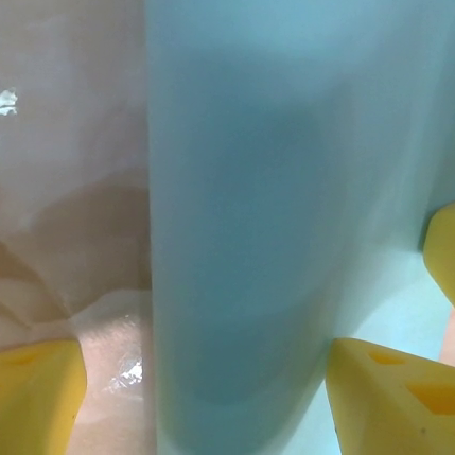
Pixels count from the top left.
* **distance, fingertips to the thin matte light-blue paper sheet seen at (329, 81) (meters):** 0.064
